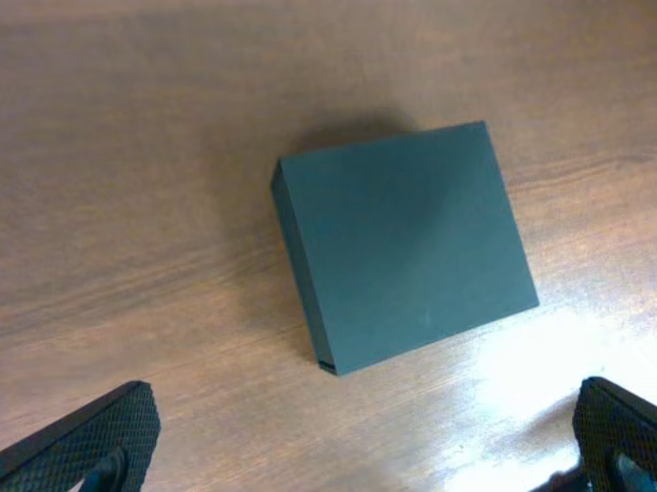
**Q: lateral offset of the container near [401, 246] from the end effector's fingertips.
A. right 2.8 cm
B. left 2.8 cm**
A. right 2.8 cm

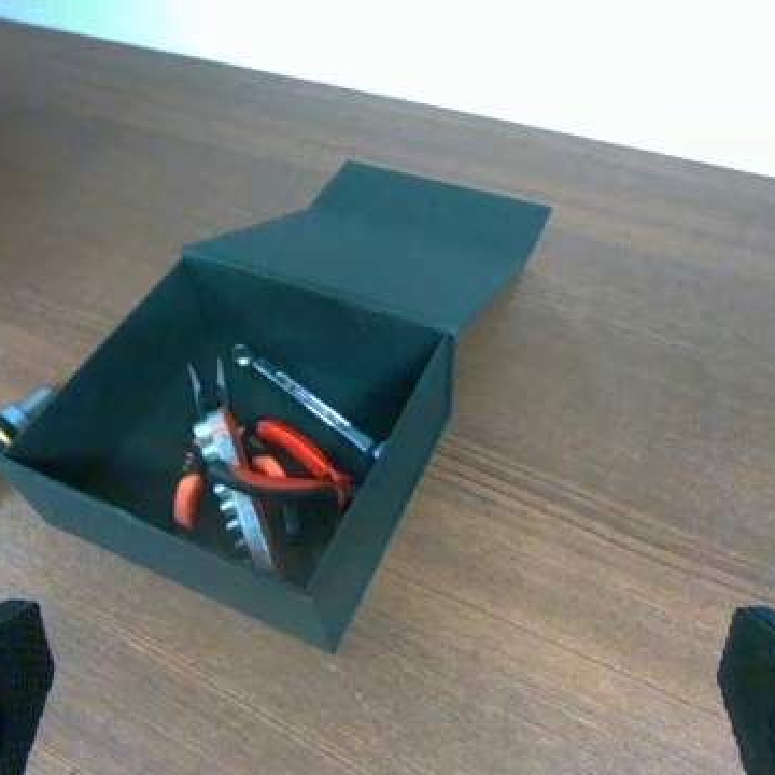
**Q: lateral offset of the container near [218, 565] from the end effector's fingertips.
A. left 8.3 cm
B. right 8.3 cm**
A. left 8.3 cm

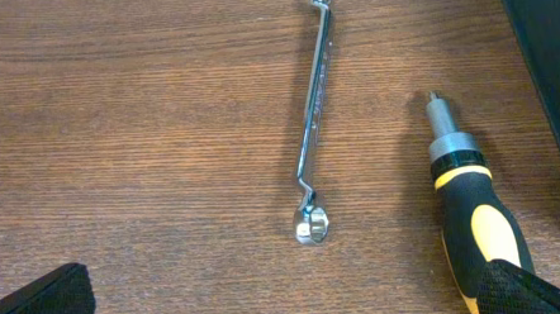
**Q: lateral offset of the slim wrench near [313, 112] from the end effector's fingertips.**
Right 1.4 cm.

